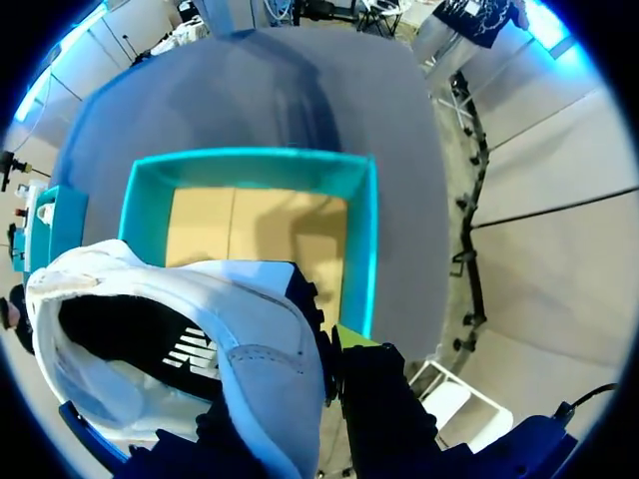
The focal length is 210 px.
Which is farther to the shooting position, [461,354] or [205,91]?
[461,354]

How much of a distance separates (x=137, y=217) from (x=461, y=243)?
1614 mm

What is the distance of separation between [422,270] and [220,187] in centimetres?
43.7

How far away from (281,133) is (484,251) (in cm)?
130.0

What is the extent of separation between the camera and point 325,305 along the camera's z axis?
0.37m

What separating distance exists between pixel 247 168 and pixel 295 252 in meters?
0.17

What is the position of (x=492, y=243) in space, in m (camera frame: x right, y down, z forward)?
(1.029, -0.002, 0.929)

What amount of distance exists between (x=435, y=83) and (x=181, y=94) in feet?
6.96

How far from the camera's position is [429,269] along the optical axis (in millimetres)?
394

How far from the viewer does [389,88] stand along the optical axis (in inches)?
16.71

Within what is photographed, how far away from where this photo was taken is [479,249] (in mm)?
1049

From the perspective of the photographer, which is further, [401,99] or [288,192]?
[401,99]

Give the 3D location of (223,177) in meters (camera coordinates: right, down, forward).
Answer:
(-0.159, -0.113, 0.318)

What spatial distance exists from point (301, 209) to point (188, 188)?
23.9cm

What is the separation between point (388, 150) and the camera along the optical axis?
405mm

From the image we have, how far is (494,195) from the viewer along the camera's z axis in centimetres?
99.6

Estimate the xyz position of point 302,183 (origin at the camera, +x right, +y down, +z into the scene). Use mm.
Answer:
(-26, -101, 338)

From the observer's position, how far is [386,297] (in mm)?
380

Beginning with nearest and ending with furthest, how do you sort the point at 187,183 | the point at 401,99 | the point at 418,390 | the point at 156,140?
the point at 187,183
the point at 156,140
the point at 401,99
the point at 418,390

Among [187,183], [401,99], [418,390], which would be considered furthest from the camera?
[418,390]

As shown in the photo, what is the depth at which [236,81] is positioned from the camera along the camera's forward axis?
0.39 m

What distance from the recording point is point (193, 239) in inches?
14.05
